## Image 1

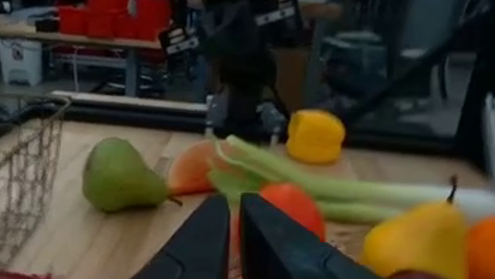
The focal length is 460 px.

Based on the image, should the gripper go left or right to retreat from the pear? right
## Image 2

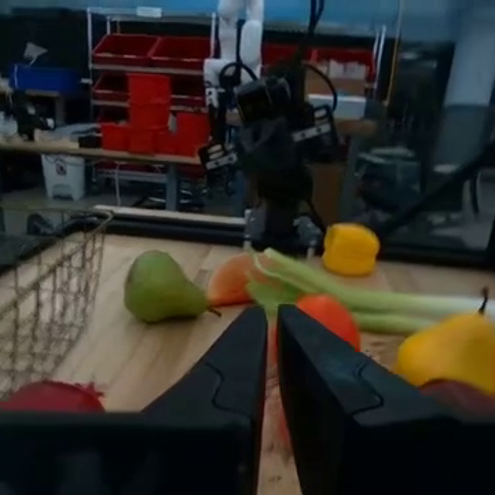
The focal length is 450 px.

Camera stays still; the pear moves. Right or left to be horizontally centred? right
